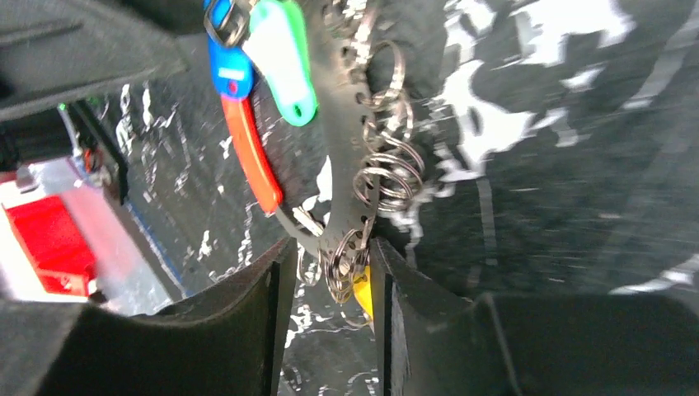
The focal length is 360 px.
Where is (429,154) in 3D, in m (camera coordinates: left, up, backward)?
(-0.027, 0.016, -0.122)

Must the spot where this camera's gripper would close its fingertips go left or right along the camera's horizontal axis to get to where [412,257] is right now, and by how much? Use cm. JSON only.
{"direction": "right", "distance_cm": 3.3}

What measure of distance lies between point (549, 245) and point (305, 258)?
0.122 metres

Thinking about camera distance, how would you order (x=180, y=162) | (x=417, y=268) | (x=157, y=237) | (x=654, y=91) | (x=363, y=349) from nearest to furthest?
(x=654, y=91)
(x=417, y=268)
(x=363, y=349)
(x=180, y=162)
(x=157, y=237)

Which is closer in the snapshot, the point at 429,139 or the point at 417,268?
the point at 429,139

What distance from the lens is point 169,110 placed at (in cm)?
24.0

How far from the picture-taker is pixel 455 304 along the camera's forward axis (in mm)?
75

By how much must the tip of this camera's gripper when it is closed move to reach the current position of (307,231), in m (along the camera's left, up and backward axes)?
(0.014, 0.003, -0.031)

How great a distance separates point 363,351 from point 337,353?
2.5 cm

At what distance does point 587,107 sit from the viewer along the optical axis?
0.292ft

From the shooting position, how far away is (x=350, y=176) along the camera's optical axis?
0.460 ft

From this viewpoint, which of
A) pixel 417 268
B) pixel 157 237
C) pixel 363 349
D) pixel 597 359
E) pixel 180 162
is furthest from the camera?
pixel 157 237

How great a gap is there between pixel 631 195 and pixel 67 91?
7.54 inches

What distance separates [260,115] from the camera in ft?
0.578

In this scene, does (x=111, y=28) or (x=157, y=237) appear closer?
(x=111, y=28)

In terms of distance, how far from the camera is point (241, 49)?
0.156 metres

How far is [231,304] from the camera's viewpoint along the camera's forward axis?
3.01 inches

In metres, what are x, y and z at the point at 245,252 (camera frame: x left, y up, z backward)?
(0.070, -0.034, -0.237)

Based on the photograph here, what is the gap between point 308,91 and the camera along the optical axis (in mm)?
142

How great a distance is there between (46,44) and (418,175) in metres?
0.144

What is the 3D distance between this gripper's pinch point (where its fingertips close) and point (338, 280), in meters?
0.019

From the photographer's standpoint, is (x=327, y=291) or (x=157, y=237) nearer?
(x=327, y=291)

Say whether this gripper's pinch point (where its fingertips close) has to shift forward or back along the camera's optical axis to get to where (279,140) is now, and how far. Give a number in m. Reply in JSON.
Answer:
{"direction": "forward", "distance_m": 0.024}

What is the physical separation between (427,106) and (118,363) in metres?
0.105

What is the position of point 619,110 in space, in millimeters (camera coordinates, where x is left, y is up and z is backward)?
(-65, 22, -85)

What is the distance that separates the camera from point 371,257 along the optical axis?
0.138 m

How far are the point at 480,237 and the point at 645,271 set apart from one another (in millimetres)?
44
